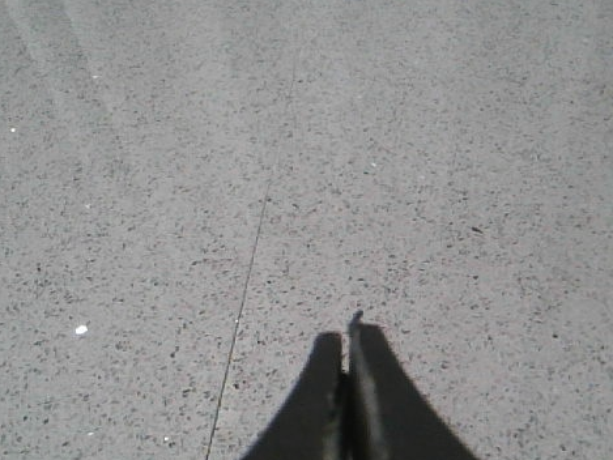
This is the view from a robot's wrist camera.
Measured from the camera, the point at (77,137) is 447 millimetres away.
Going straight from the point at (77,137) to the point at (506,105) covers 292 millimetres.
The direct distance between the point at (565,76) and the point at (255,158) works out to 224 millimetres.
A straight line from the point at (475,276) to the point at (251,123) would be 192 millimetres long.
The camera is separated from the point at (255,158) by 413 millimetres.
